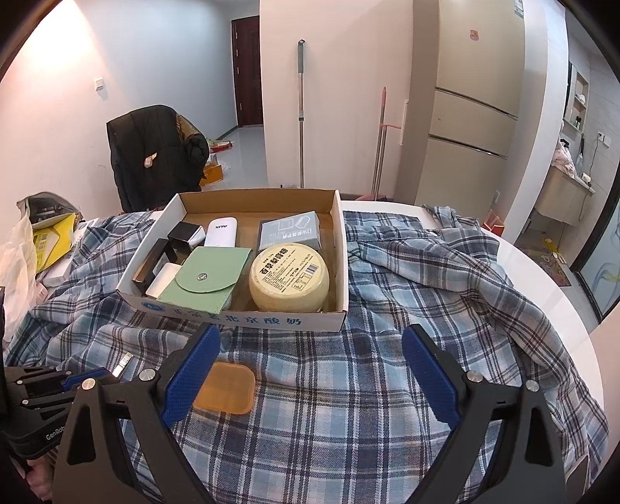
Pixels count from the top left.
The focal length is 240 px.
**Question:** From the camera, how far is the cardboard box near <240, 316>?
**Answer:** 8 inches.

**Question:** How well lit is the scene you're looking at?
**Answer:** The room is brightly and fairly evenly lit, so the items on the table are easy to make out.

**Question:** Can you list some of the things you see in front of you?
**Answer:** I see a shallow cardboard box holding several small items, a plaid cloth on a table, a chair with a dark jacket, and a tall fridge in the background.

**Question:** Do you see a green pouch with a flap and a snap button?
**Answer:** Yes, there is a green pouch with a flap and a round snap in the open box.

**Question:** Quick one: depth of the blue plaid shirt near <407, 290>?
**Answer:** 10 inches.

